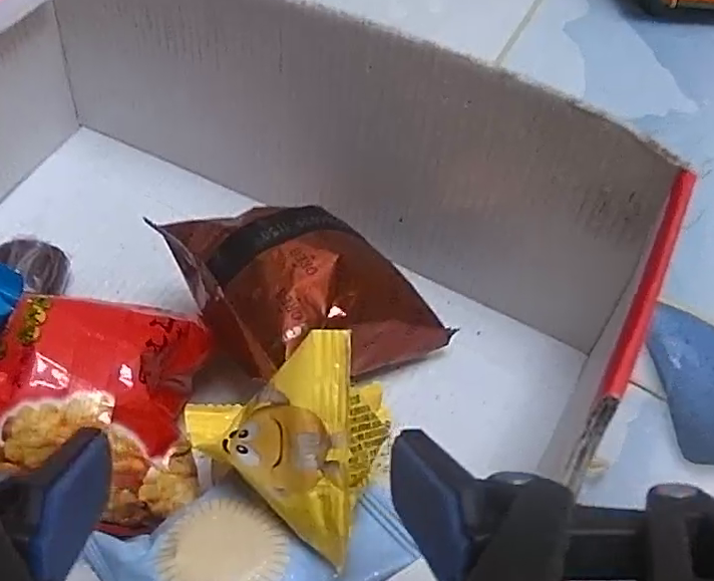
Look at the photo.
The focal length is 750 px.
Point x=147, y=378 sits 21.7 centimeters from the camera.
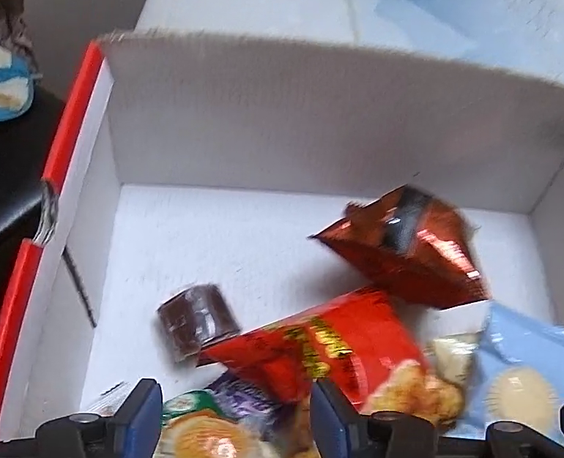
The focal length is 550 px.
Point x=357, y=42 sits 44.5 centimeters from the camera.
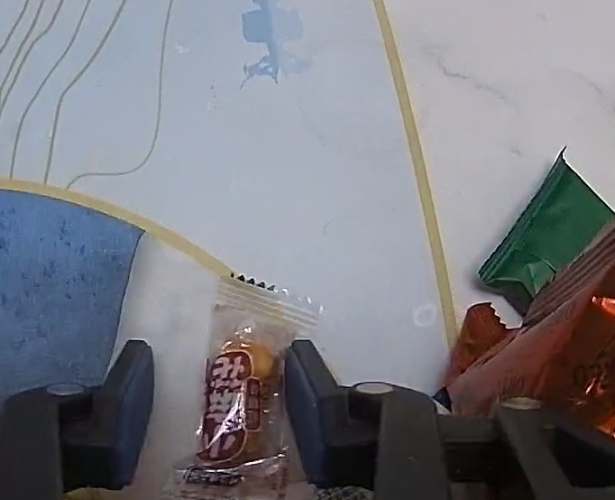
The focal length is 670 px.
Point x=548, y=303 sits 12.6 centimeters from the camera.
